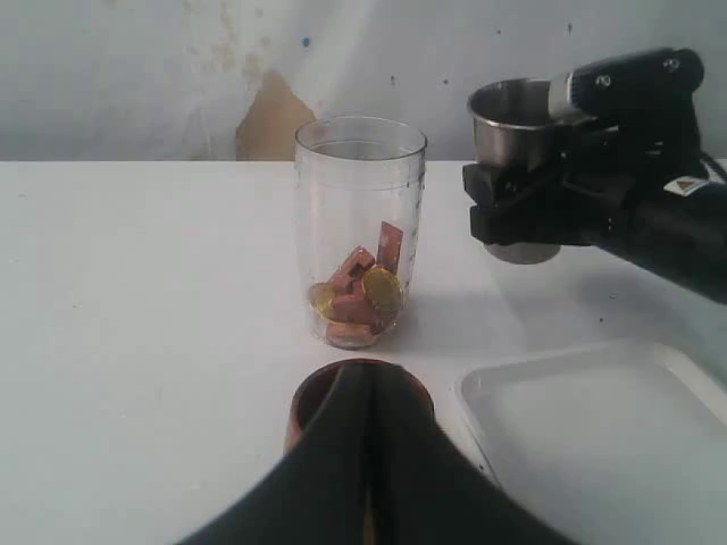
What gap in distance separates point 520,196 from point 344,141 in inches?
4.76

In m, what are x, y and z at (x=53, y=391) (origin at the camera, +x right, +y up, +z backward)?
(-0.198, -0.092, -0.364)

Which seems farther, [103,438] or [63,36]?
[63,36]

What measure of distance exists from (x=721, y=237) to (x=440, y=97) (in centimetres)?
53.1

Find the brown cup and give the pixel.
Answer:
(312, 404)

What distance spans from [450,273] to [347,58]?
1.178 feet

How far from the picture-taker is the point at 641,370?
15.66 inches

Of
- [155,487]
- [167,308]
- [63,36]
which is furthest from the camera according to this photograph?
[63,36]

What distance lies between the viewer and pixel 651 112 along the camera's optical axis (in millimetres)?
303

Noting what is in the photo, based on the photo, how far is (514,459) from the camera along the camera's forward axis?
32.9cm

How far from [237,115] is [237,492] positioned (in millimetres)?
556

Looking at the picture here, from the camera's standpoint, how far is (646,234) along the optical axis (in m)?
0.305

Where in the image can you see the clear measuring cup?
[358,226]

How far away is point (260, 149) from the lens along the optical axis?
0.781m

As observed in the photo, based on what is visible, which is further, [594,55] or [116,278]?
[594,55]

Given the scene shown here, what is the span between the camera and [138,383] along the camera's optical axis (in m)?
0.373

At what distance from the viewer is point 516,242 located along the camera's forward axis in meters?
0.372

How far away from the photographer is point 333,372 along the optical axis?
0.279 meters

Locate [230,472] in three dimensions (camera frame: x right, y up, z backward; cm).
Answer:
(-7.4, -12.6, -31.4)
